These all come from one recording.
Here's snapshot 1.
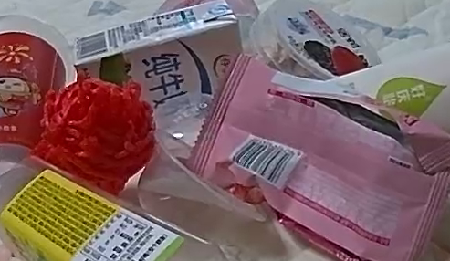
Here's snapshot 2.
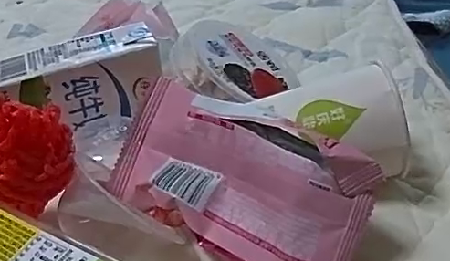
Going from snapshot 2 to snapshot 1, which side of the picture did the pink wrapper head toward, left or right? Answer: right
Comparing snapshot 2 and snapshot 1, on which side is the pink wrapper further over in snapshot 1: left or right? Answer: right
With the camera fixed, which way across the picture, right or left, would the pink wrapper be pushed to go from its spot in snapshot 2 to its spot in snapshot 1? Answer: right
